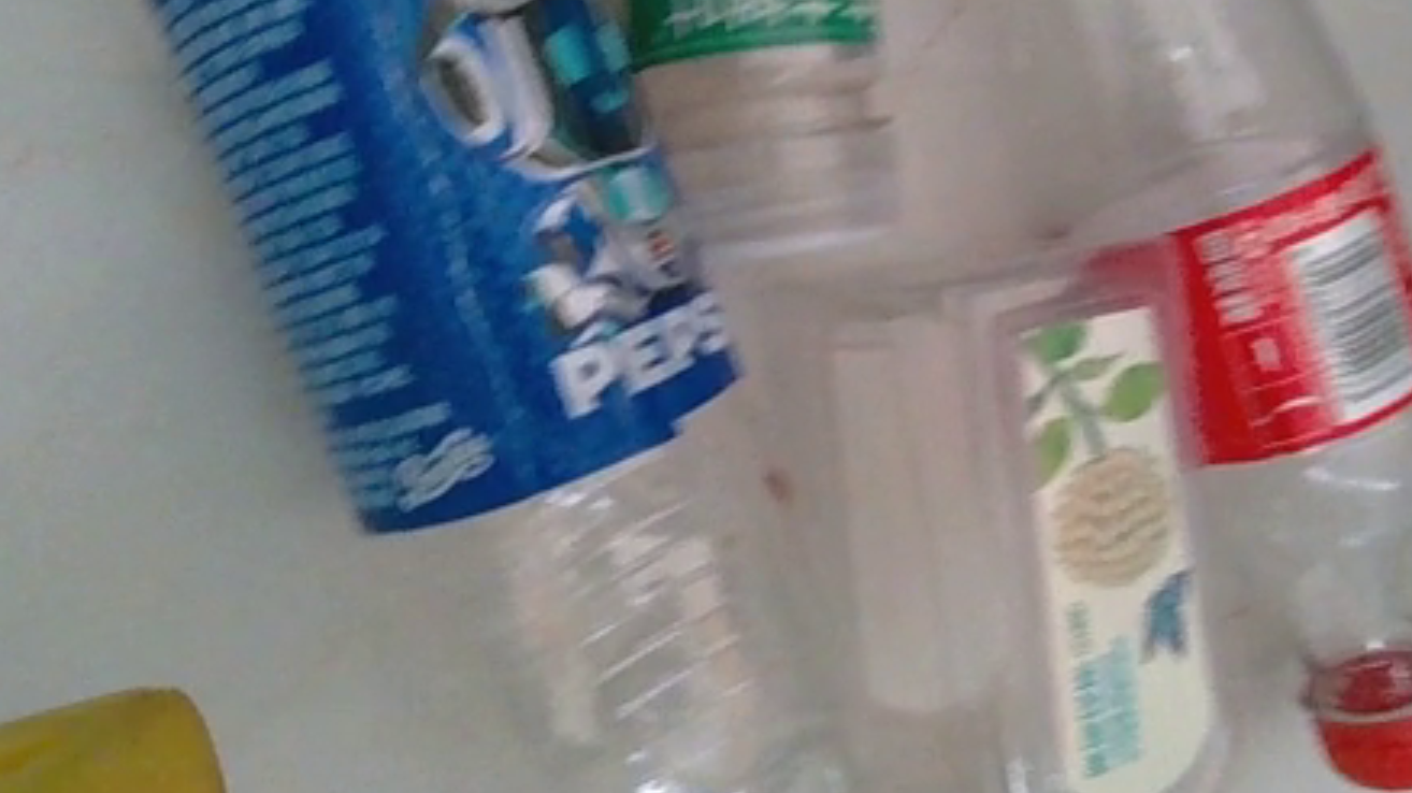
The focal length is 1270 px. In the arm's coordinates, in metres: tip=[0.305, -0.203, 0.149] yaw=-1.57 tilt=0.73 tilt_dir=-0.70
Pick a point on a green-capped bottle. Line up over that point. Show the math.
Green-capped bottle: at (1091, 607)
Going straight down, the gripper lands at: (539, 605)
Offset right in the picture ≈ 0.084 m
Offset up in the picture ≈ -0.007 m
Picture right, in the arm's axes = (cos(yaw), sin(yaw)) = (cos(-1.57), sin(-1.57)) = (0.001, -1.000)
Picture up, in the arm's axes = (-sin(yaw), cos(yaw)) = (1.000, 0.001)
Move = offset right * picture right + offset up * picture up = 0.084 * (0.001, -1.000) + (-0.007) * (1.000, 0.001) = (-0.007, -0.084) m
Target = tip + move = (0.305, -0.203) + (-0.007, -0.084) = (0.298, -0.287) m
Length of the move = sqrt((-0.007)^2 + (-0.084)^2) = 0.084 m
Already lined up (within 0.02 m)? 0.084 >= 0.02, so no
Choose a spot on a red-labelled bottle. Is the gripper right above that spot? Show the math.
Red-labelled bottle: at (1294, 356)
Going straight down, the gripper lands at: (539, 605)
Offset right in the picture ≈ 0.132 m
Offset up in the picture ≈ 0.031 m
Picture right, in the arm's axes = (cos(yaw), sin(yaw)) = (cos(-1.57), sin(-1.57)) = (0.001, -1.000)
Picture up, in the arm's axes = (-sin(yaw), cos(yaw)) = (1.000, 0.001)
Move = offset right * picture right + offset up * picture up = 0.132 * (0.001, -1.000) + 0.031 * (1.000, 0.001) = (0.031, -0.132) m
Target = tip + move = (0.305, -0.203) + (0.031, -0.132) = (0.336, -0.335) m
Length of the move = sqrt(0.031^2 + (-0.132)^2) = 0.136 m
Lined up (within 0.02 m)? 0.136 >= 0.02, so no
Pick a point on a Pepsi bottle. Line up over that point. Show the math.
Pepsi bottle: at (446, 204)
Going straight down, the gripper lands at: (539, 605)
Offset right in the picture ≈ -0.014 m
Offset up in the picture ≈ 0.049 m
Picture right, in the arm's axes = (cos(yaw), sin(yaw)) = (cos(-1.57), sin(-1.57)) = (0.001, -1.000)
Picture up, in the arm's axes = (-sin(yaw), cos(yaw)) = (1.000, 0.001)
Move = offset right * picture right + offset up * picture up = -0.014 * (0.001, -1.000) + 0.049 * (1.000, 0.001) = (0.049, 0.014) m
Target = tip + move = (0.305, -0.203) + (0.049, 0.014) = (0.354, -0.189) m
Length of the move = sqrt(0.049^2 + 0.014^2) = 0.051 m
Already lined up (within 0.02 m)? 0.051 >= 0.02, so no
